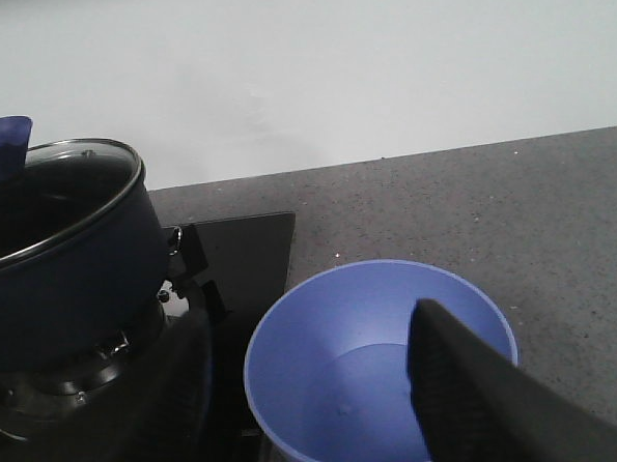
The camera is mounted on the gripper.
Question: If you swept your gaze across the photo from one side edge to the other, which edge, right or left, should you start from to reach the blue handle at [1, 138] as late as possible?
Answer: right

Question: Which half, top or bottom, does the blue handle occupy after the frame is given a three-quarter turn anticlockwise?
Answer: top

